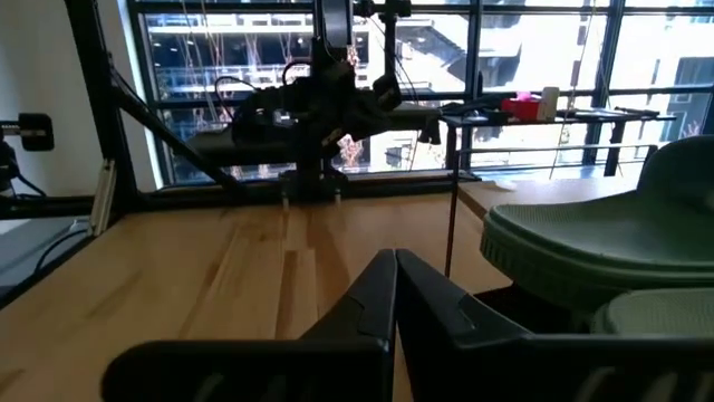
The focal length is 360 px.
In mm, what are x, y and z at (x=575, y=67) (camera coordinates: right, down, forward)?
(2163, -1370, 3689)

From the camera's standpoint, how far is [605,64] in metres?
3.73

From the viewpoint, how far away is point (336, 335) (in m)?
0.06

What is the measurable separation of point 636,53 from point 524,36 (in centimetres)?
129.4

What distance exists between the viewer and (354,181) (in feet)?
2.64

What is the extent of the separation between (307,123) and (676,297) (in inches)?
24.28

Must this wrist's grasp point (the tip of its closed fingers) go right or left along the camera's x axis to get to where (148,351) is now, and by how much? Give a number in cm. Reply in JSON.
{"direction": "left", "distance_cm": 3.2}

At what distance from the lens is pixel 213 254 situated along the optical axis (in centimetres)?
53.2

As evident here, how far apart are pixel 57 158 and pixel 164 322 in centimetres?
319.6

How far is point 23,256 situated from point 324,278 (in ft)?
1.52

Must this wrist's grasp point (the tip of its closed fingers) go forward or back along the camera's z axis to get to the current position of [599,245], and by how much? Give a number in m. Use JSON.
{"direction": "forward", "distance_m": 0.087}

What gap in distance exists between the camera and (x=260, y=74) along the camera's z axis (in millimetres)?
3291

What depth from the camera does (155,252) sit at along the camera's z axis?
0.54m

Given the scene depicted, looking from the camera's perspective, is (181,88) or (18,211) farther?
(181,88)

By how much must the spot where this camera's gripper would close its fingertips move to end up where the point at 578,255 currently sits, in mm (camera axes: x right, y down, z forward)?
(98, 9, 74)

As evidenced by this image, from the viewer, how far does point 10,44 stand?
8.003 feet

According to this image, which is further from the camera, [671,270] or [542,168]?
[542,168]

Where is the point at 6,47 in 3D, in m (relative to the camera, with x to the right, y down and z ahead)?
(-2.419, -1.033, 2.429)

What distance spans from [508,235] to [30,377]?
0.41 m

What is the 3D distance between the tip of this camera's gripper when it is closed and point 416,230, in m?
0.50

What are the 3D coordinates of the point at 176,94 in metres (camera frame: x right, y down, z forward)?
(-1.688, -0.958, 3.230)

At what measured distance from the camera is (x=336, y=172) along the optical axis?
2.497 ft

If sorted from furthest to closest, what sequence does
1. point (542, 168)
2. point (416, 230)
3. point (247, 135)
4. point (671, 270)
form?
point (542, 168) → point (247, 135) → point (416, 230) → point (671, 270)

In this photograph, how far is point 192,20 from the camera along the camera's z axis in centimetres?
307.6

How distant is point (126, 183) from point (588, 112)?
2905 mm

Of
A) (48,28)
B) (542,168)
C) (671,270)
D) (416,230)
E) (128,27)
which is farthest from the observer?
(542,168)

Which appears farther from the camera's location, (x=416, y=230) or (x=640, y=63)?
(x=640, y=63)
